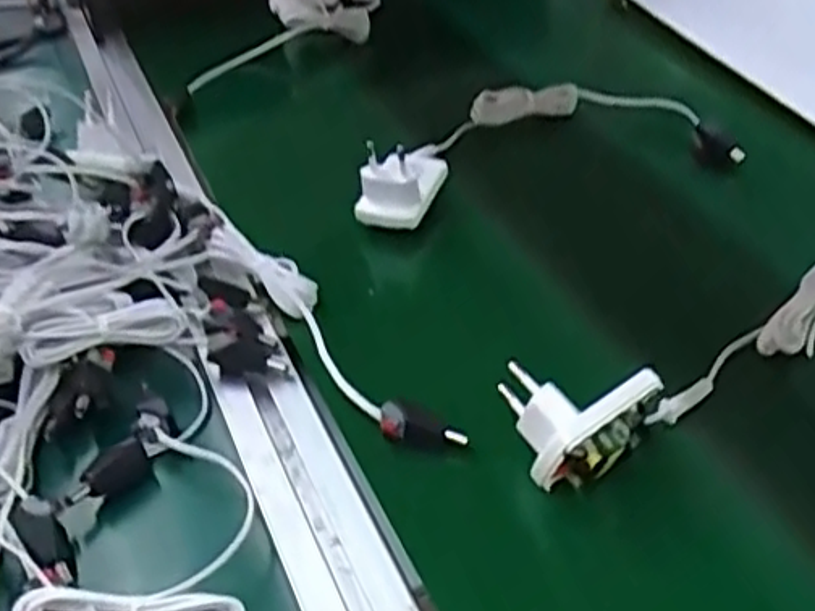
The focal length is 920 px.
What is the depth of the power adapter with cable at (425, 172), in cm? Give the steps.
Endpoints: (352, 214), (732, 137)
True span ≈ 24.3 cm
Apparent span = √((732 - 352)² + (214 - 137)²) = 388 px
Depth = focal length × true span / apparent span = 920 × 24.3 / 388 = 57.6 cm
